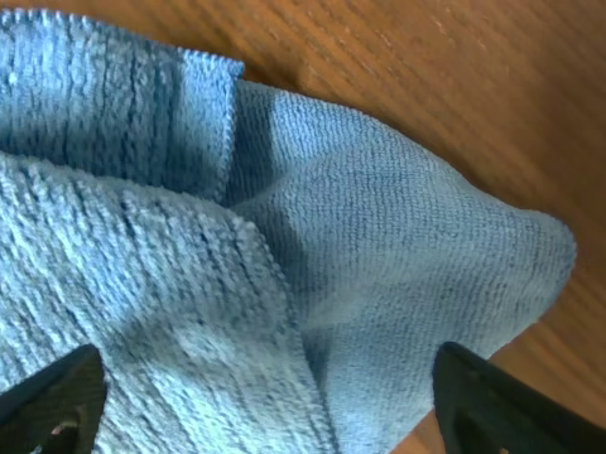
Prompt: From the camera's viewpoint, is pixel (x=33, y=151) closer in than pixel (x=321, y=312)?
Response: yes

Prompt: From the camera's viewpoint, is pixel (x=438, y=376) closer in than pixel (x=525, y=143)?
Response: yes

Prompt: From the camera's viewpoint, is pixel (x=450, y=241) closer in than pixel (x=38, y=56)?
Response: no

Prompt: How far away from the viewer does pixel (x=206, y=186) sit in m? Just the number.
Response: 0.127

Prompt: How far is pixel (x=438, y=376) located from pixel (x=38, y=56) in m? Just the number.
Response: 0.129

